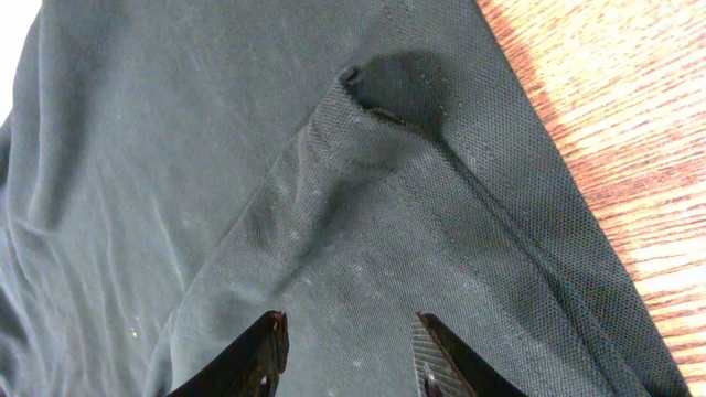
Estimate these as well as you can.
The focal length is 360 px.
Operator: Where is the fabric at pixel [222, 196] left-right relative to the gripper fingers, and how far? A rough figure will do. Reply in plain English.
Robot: The sideways correction needed to align the end effector with the fabric at pixel [222, 196] is 6 cm left.
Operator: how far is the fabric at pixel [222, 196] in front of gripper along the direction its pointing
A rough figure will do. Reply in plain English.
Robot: The fingertips would draw level with the fabric at pixel [222, 196] after a forward move of 8 cm.
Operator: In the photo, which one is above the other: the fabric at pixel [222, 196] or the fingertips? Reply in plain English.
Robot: In the photo, the fabric at pixel [222, 196] is above the fingertips.
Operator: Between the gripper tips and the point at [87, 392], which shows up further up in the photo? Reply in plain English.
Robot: In the photo, the gripper tips appear further up.
